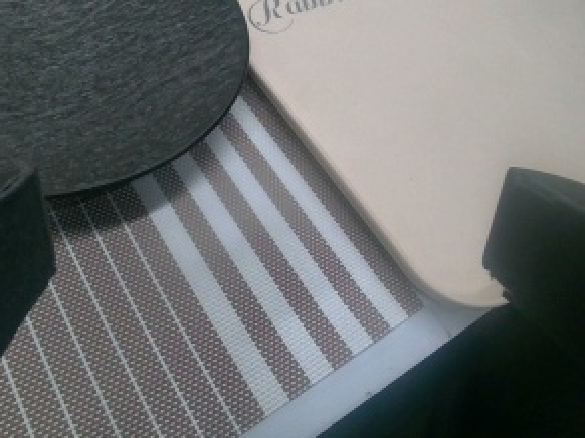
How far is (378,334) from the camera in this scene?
0.196 m

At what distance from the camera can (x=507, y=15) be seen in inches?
13.41

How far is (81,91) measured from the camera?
0.665 ft

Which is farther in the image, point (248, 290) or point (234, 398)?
point (248, 290)

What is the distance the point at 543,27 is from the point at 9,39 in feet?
1.179

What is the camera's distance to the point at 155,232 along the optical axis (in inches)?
7.54

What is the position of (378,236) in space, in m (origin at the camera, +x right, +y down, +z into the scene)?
(0.041, 0.008, 0.216)

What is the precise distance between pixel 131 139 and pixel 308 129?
9.1 centimetres

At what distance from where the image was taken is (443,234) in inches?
9.07

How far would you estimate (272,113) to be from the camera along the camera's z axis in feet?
0.796

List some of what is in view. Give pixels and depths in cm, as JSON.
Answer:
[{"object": "striped placemat", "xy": [218, 314], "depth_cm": 18.1}]

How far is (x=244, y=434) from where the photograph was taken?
0.162 meters

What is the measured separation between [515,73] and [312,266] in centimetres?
21.0

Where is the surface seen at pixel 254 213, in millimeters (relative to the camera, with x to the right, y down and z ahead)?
(-19, -2, 209)

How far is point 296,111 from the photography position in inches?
9.66

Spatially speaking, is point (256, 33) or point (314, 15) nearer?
point (256, 33)

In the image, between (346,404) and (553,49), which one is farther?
(553,49)

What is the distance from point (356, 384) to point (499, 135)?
17.7 cm
